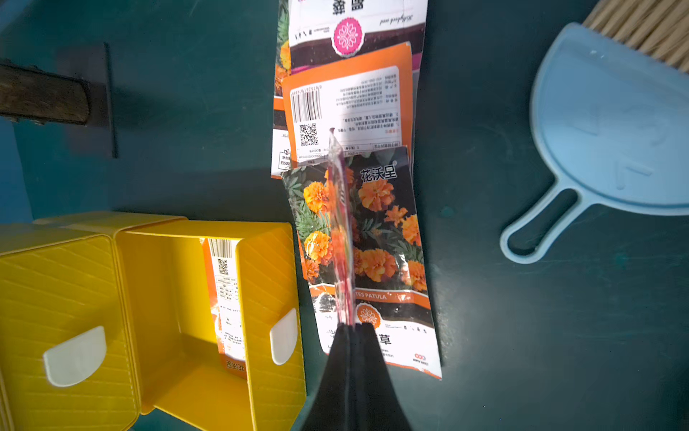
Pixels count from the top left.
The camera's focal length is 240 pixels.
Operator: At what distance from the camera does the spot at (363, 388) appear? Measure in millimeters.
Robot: It's about 65 millimeters away.
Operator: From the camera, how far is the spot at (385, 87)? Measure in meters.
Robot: The depth is 0.169 meters.
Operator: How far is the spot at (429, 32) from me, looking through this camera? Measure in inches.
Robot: Somewhere near 6.7 inches.
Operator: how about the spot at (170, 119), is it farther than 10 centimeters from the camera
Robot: Yes
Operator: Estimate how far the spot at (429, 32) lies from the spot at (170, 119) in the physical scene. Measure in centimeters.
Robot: I get 29.6 centimeters.
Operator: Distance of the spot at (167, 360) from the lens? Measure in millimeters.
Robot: Maybe 302 millimeters.
